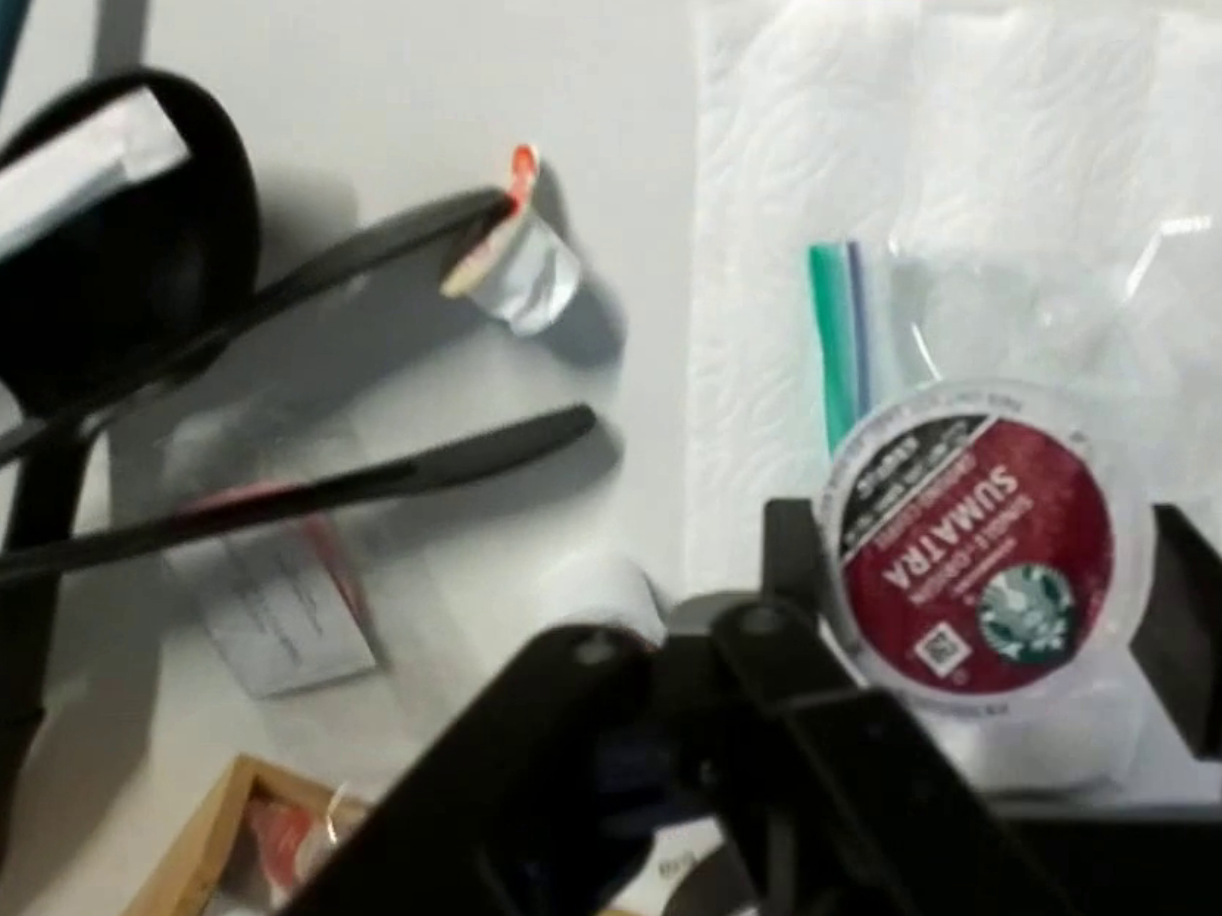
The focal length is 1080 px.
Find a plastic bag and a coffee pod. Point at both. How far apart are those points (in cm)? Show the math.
Plastic bag: pixel (1087, 321), depth ≈ 35.3 cm
Coffee pod: pixel (977, 553), depth ≈ 15.1 cm
Gap across the image ≈ 9.4 cm
Depth gap = 35.3 − 15.1 = 20.2 cm
Total distance = √(gap across the image² + depth gap²) = √(9.4² + 20.2²) = 22.3 cm
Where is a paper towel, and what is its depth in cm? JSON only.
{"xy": [791, 99], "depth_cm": 30.6}
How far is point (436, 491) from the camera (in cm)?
33.7
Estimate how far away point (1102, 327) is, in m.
0.356
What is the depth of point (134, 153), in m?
0.234
